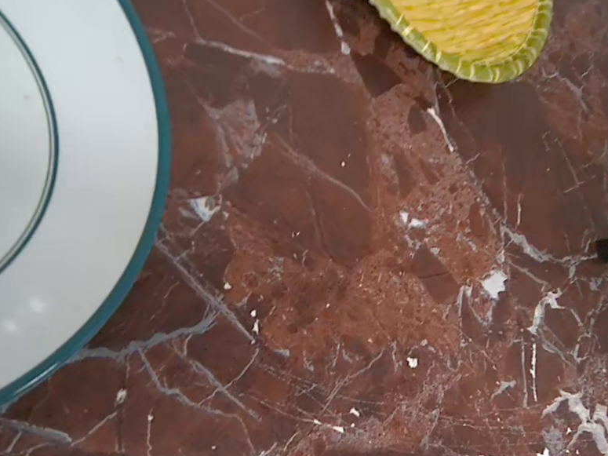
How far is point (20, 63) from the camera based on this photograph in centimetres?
21.3

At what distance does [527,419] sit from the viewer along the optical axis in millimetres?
285

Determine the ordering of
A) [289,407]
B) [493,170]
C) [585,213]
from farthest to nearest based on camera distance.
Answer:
[585,213] → [493,170] → [289,407]

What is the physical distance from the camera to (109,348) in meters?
0.203

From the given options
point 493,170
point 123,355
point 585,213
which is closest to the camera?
point 123,355

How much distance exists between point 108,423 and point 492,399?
7.71 inches

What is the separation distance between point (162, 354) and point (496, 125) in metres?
0.244

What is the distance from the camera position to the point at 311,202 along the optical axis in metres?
0.259

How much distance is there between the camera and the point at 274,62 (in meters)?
0.272

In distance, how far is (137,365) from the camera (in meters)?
0.205

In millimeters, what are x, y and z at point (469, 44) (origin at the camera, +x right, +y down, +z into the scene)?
(100, -100, 322)

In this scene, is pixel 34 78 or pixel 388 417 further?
pixel 388 417

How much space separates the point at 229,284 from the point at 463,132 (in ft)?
0.576

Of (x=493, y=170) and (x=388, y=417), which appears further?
(x=493, y=170)

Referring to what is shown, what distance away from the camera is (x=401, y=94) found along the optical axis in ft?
1.003

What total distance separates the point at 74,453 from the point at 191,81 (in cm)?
15.1

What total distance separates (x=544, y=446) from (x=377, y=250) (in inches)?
5.91

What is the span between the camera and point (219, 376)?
216mm

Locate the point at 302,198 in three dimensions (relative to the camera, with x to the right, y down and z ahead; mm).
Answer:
(1, -12, 257)

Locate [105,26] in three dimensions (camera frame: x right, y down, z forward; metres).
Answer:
(-0.072, -0.068, 0.217)

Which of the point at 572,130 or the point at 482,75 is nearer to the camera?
the point at 482,75

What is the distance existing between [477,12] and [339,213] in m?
0.167

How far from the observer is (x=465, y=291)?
28.9 centimetres
